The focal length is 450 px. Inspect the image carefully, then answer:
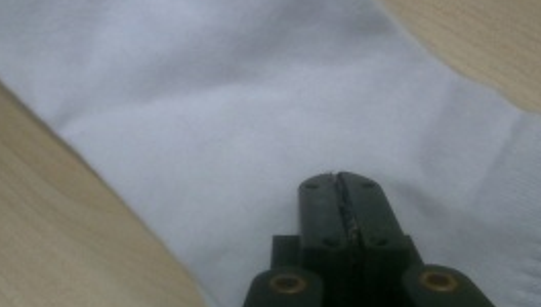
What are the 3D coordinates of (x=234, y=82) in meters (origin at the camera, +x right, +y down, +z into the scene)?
(-0.010, -0.020, 0.130)

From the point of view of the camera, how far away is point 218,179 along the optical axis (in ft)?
0.347

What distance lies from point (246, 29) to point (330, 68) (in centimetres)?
2.8

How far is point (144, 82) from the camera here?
135mm

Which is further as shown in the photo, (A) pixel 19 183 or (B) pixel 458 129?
(A) pixel 19 183

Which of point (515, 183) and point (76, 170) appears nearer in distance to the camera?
point (515, 183)

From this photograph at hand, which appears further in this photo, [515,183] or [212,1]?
[212,1]

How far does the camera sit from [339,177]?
0.311ft

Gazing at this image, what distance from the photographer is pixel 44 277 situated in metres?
0.129

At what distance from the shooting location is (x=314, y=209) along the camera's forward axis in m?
0.082

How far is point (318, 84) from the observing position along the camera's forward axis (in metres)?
0.125

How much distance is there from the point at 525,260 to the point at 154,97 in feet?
0.357

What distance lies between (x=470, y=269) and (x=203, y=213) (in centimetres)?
6.6

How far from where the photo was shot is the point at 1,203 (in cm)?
13.8

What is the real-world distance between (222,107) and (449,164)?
0.061m

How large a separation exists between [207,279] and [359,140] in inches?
1.96

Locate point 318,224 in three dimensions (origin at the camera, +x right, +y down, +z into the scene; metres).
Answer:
(0.009, 0.013, 0.078)

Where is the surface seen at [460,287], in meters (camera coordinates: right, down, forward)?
(0.027, 0.019, 0.062)

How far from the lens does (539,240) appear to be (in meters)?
0.103

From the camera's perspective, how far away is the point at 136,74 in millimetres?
136
